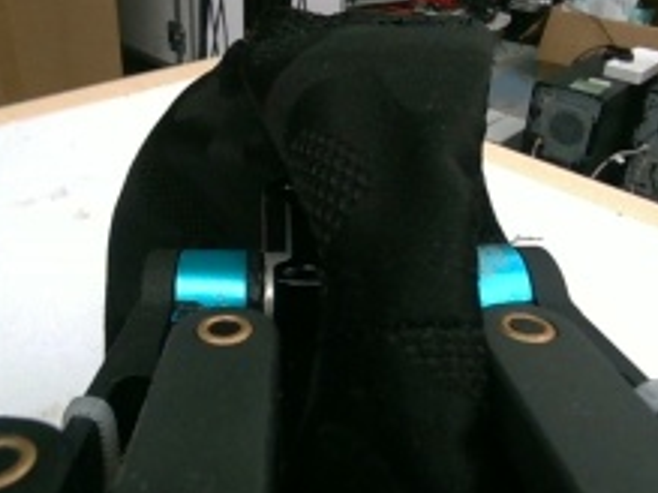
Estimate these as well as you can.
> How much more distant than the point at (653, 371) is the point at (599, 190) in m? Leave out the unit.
0.154
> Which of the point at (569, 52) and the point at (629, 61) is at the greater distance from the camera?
point at (569, 52)
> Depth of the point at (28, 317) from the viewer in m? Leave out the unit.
0.313
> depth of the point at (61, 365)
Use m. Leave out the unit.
0.288
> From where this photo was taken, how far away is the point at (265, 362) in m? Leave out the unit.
0.068
